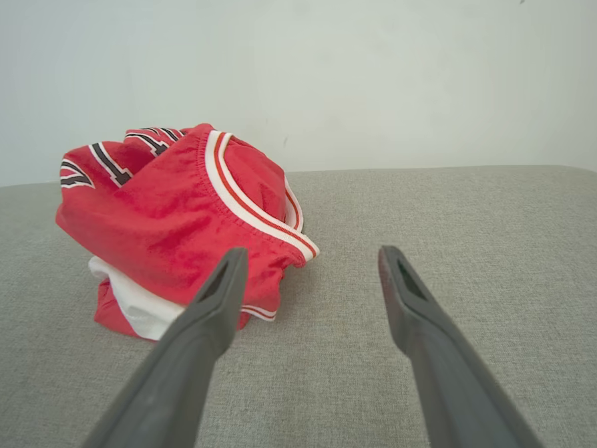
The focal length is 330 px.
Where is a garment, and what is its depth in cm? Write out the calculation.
Pixel: (177, 194)
Edge pixels: (81, 244), (301, 211)
Apparent size = sqrt((301 - 81)^2 + (244 - 211)^2) = 222 px
Real size ≈ 16.0 cm
Depth = focal length * real size / apparent size = 330 * 16.0 / 222 = 23.8 cm
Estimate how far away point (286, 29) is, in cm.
51.8
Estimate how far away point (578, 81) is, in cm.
52.5
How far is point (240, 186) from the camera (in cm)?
23.9
